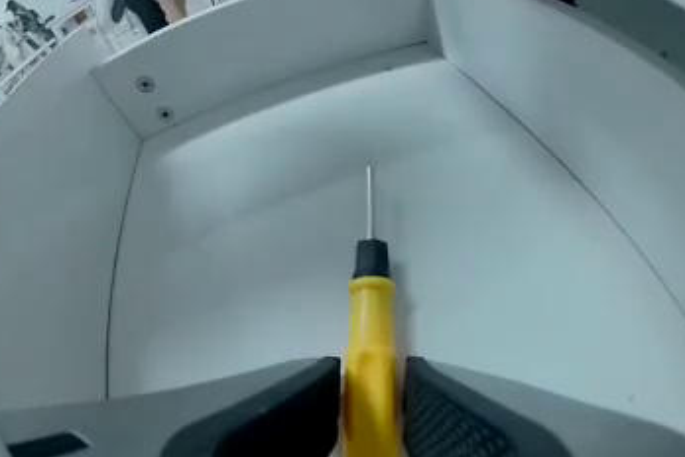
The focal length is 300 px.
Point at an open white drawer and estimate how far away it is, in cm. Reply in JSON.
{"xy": [272, 50], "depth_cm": 22.7}
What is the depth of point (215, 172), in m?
0.20
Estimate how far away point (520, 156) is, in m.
0.17
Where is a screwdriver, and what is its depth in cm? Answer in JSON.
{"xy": [373, 308], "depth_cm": 11.7}
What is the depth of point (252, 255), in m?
0.16
